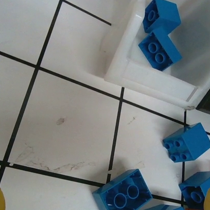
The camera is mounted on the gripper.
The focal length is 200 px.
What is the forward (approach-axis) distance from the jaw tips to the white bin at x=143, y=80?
Roughly 14.0 centimeters.
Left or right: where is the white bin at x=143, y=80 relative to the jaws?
Right!
